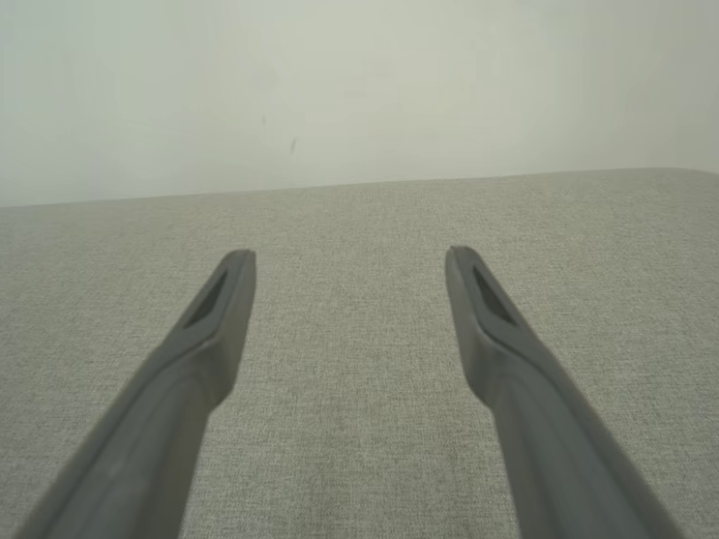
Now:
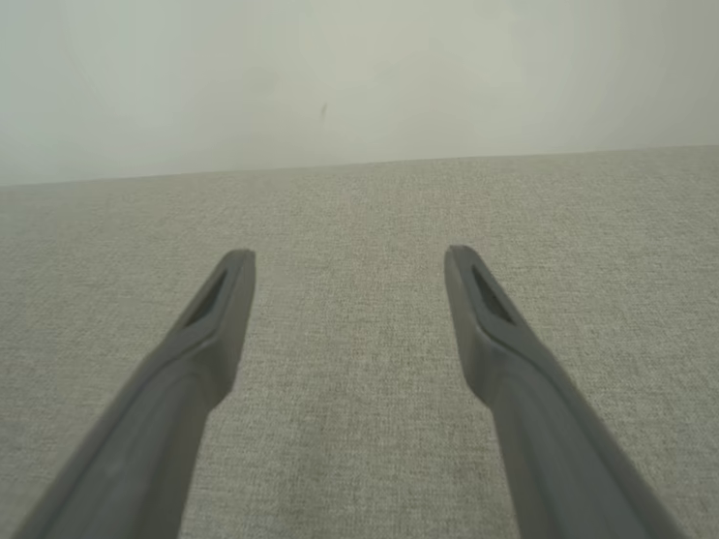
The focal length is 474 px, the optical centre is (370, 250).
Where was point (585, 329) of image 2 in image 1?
hidden
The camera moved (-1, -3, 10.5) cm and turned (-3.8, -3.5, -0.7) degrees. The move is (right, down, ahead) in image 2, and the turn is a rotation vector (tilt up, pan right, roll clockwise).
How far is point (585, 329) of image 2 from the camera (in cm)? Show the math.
In image 1: hidden, so can't triangulate
Depth ~ 19.5 cm
